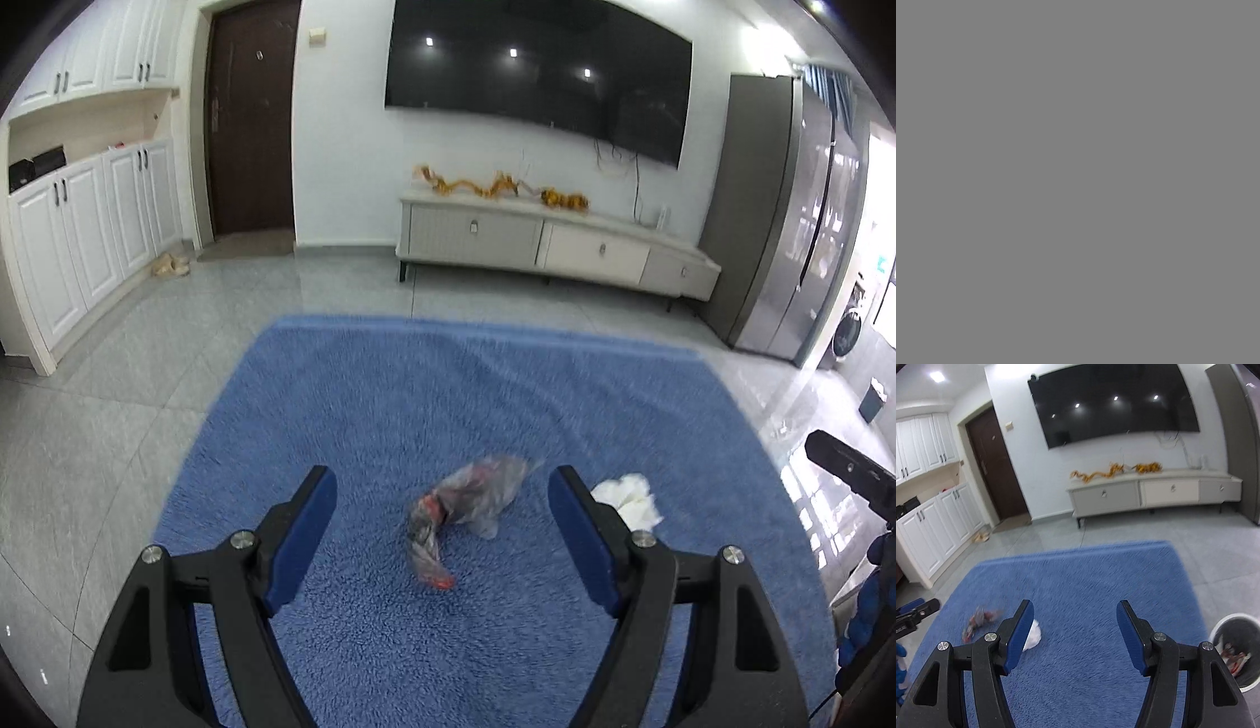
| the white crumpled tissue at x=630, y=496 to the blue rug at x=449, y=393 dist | 0.17 m. |
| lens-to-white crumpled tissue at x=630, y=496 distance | 0.20 m. |
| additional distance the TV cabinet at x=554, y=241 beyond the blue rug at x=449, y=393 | 1.14 m. |
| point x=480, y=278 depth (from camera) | 1.66 m. |
